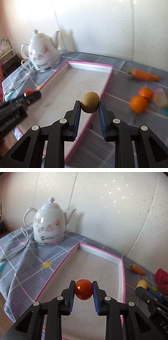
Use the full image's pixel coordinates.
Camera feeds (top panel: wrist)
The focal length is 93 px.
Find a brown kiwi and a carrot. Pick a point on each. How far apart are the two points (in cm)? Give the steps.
Brown kiwi: pixel (90, 104), depth ≈ 10.7 cm
Carrot: pixel (144, 76), depth ≈ 24.0 cm
Offset in the image plane ≈ 16.5 cm
Depth offset = 24.0 - 10.7 = 13.3 cm
Straight-line distance = √(offset in the image plane² + depth offset²) = √(16.5² + 13.3²) = 21.2 cm
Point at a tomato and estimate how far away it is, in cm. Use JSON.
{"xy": [28, 91], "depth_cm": 15.5}
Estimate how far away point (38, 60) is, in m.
0.362
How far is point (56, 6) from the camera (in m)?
0.353
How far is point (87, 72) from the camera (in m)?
0.331
